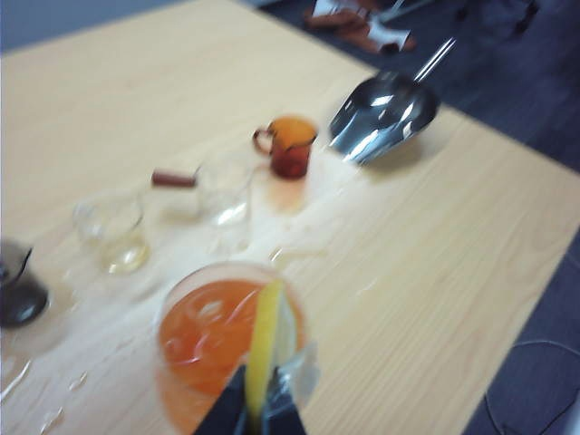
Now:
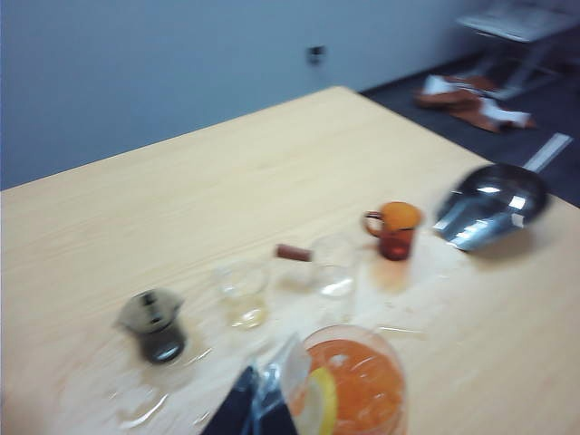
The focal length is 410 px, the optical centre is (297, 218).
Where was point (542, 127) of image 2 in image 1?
[423, 48]
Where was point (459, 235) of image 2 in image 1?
[353, 149]
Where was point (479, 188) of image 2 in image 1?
[371, 101]
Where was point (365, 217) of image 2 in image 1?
[257, 135]
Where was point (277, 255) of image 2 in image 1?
[155, 185]
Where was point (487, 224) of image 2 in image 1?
[379, 136]
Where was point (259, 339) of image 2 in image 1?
[142, 281]
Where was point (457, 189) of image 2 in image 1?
[350, 103]
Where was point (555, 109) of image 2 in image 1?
[433, 30]
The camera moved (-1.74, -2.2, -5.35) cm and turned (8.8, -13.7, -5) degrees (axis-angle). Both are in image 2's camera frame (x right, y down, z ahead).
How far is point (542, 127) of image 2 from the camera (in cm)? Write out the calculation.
Same point in image 1: (423, 48)
Lens distortion: small
Without the rotation = (423, 48) rotated by (-8.8, 13.7, 5) degrees = (544, 120)
Shift in y = 120 − 127 = -7 px, too small to triangulate
Depth ≈ 247.3 cm
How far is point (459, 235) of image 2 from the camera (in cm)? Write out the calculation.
Same point in image 1: (353, 149)
Lens distortion: small
Without the rotation = (353, 149) rotated by (-8.8, 13.7, 5) degrees = (460, 220)
Shift in y = 220 − 235 = -15 px
Pixels from centre = 220 − 218 = 2 px
Depth = (focal length × move down − pixels from centre × move ahead) / shift = (410 × (-2.2) − 2 × (-5.35)) / (-15) = (-902 − (-10.7)) / (-15) = -891.3 / (-15) = 59.4 cm
